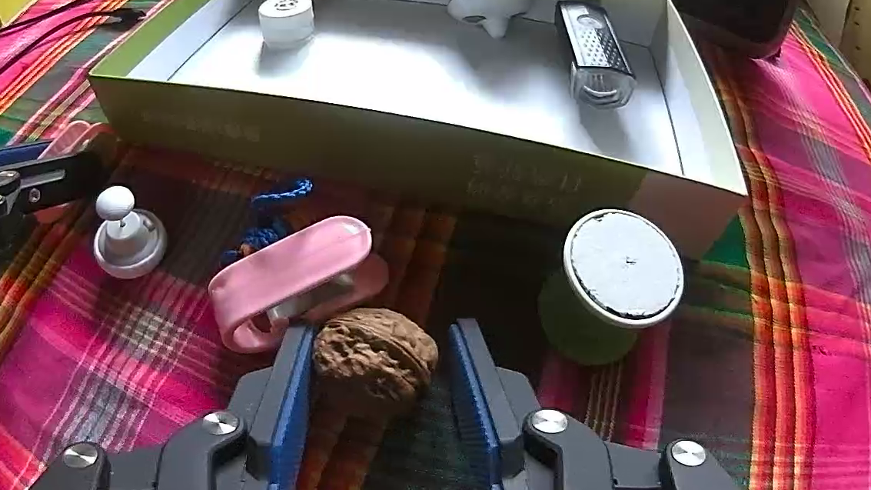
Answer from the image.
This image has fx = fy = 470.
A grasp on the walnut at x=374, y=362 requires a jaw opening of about 2.8 centimetres.
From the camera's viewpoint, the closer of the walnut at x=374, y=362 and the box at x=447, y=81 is the walnut.
